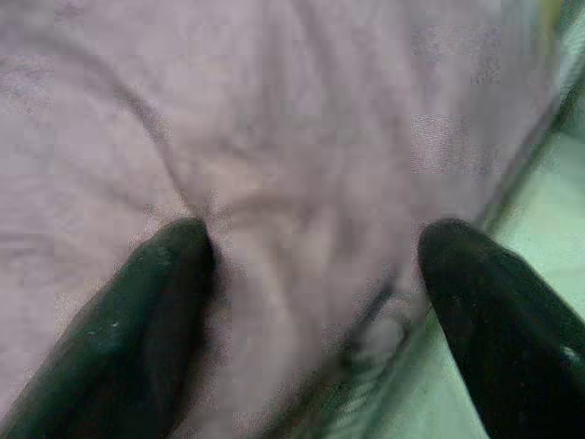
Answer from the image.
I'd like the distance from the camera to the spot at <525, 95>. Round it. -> about 7 inches
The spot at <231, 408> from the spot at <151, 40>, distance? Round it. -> about 4 inches
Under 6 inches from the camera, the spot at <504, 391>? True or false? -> true
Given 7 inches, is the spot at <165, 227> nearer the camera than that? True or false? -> true
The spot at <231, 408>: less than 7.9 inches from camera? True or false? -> true
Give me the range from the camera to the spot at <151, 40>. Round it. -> about 4 inches
